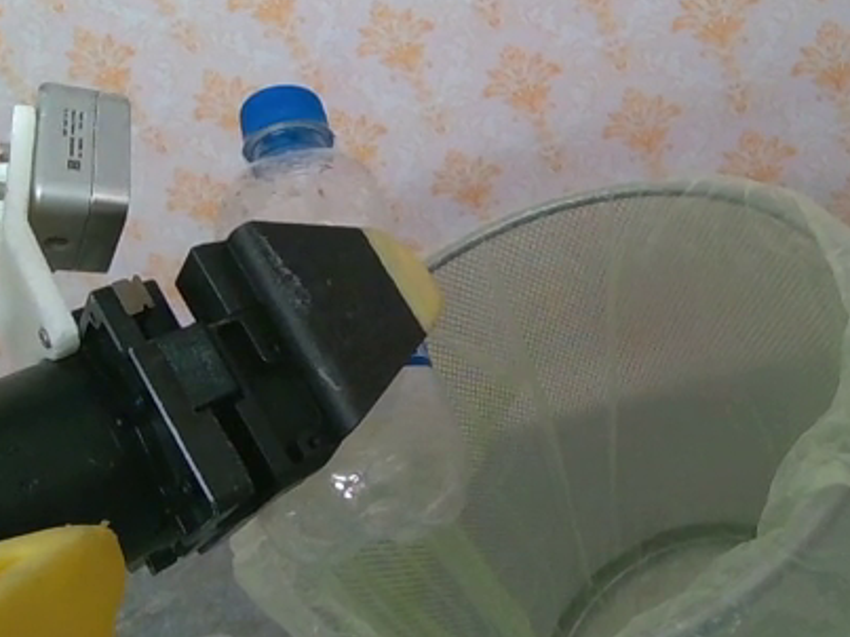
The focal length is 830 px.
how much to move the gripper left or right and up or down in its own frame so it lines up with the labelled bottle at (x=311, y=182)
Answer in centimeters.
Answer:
Left: 7.5 centimetres, down: 2.4 centimetres.
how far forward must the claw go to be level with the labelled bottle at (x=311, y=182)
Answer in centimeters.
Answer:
18.6 centimetres.
